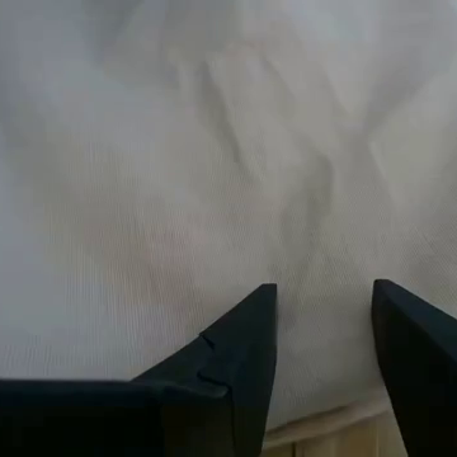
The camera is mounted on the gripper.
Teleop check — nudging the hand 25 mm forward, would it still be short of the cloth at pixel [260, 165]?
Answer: Yes
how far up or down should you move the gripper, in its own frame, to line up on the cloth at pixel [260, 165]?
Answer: Up 30 mm
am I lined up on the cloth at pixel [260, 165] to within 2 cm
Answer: No
